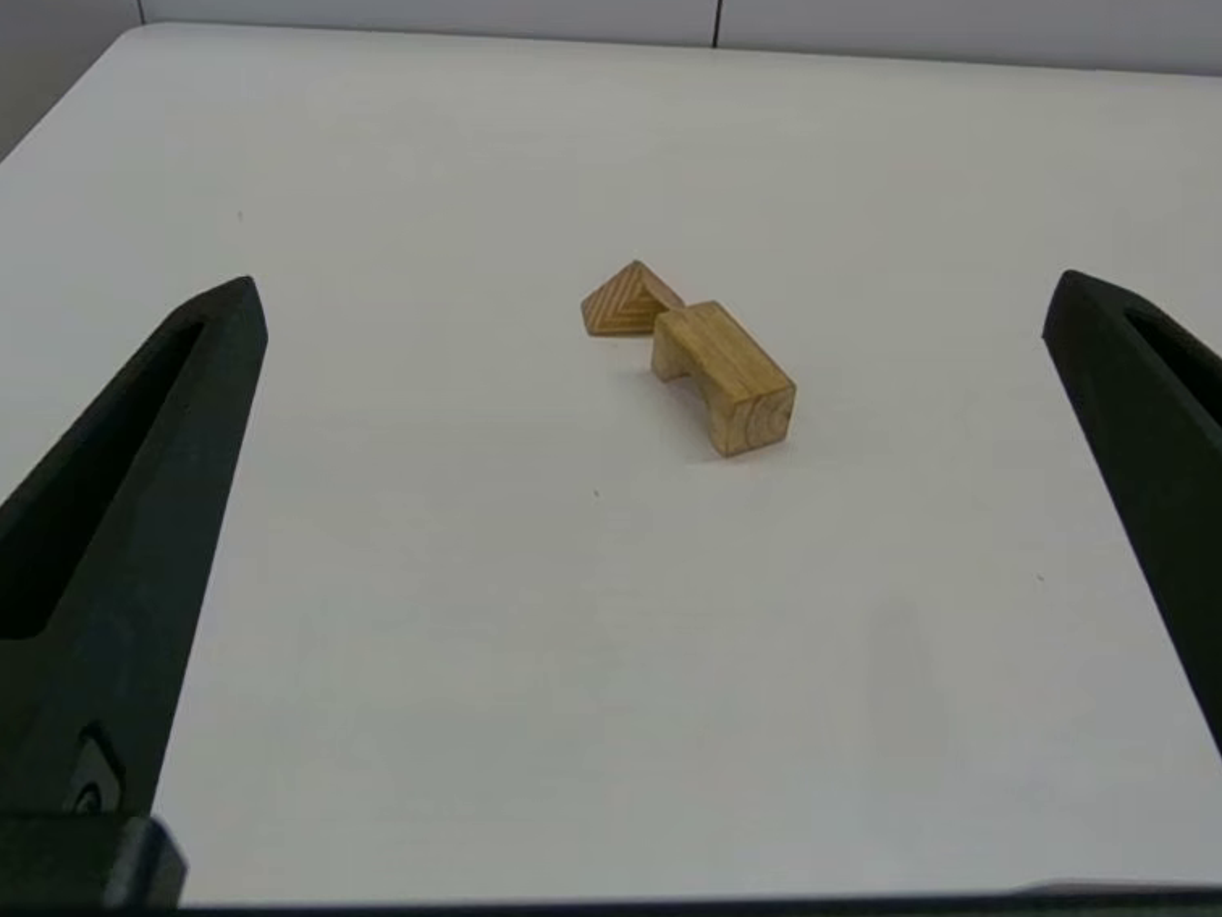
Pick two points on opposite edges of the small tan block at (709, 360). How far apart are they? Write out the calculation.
True size ≈ 6.8 cm
Edges: (669, 311), (775, 442)
Apparent size = √((775 − 669)² + (442 − 311)²) = 169 px
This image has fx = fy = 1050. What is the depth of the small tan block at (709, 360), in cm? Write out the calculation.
Depth = focal length × true size ÷ apparent size = 1050 × 6.8 ÷ 169 = 42.2 cm
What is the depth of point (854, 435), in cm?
42.5
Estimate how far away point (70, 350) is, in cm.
43.8
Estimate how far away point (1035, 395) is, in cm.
45.3
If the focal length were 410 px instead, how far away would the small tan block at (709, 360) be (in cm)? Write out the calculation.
Depth = focal length × true size ÷ apparent size = 410 × 6.8 ÷ 169 = 16.5 cm
